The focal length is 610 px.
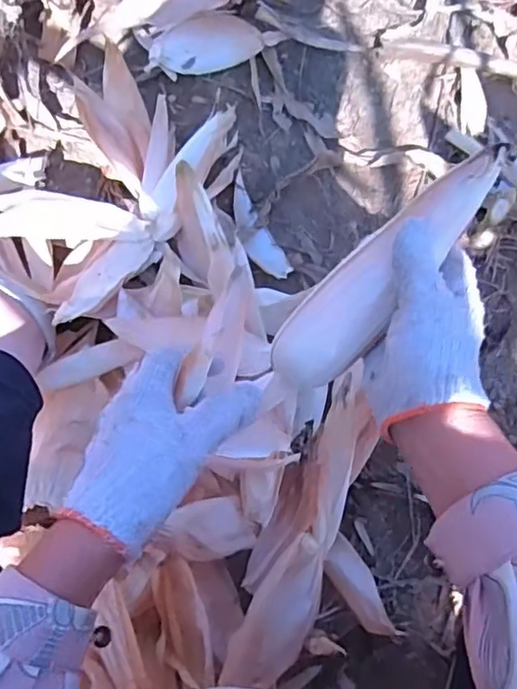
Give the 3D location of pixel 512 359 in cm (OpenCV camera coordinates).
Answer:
(33.4, 2.0, 80.5)

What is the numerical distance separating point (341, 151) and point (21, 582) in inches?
28.52

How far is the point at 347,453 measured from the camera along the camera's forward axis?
27.44 inches

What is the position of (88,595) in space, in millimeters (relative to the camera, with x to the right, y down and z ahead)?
(-100, 148, 358)

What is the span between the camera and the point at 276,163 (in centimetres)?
89.7

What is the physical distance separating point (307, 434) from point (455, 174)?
38.6 centimetres

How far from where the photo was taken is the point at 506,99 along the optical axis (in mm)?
924

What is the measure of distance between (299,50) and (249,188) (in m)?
0.24

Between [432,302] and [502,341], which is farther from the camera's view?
[502,341]

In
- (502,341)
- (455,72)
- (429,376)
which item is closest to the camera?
(429,376)

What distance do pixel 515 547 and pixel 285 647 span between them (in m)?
0.41

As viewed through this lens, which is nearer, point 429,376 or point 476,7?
point 429,376

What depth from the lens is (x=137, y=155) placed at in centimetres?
79.2

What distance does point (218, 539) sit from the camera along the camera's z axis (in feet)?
2.07

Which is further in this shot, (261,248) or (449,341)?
(261,248)

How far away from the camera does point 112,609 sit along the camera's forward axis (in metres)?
0.65

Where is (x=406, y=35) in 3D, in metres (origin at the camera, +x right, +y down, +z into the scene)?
(0.225, -0.470, 0.926)

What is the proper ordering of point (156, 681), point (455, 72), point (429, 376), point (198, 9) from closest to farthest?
point (429, 376), point (156, 681), point (198, 9), point (455, 72)

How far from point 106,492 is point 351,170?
663 mm

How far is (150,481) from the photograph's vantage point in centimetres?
34.6

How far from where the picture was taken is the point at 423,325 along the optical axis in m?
0.35

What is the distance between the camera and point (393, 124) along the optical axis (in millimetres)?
914

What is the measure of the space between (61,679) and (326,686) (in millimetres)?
428
